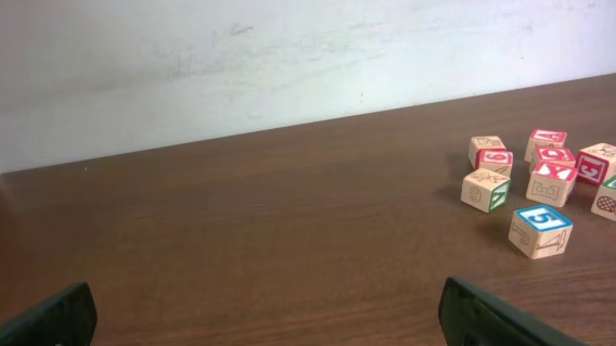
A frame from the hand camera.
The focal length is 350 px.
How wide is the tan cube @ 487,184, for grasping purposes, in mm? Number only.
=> 45
